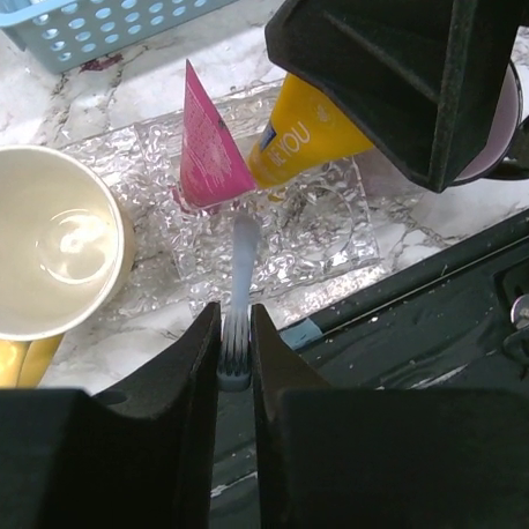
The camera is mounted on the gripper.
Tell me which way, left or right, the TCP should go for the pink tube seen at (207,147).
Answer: Left.
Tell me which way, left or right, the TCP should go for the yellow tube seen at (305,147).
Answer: Right.
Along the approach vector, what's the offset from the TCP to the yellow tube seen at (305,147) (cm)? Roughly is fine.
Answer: 8 cm.
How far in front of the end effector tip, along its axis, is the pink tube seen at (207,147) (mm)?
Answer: 58 mm.
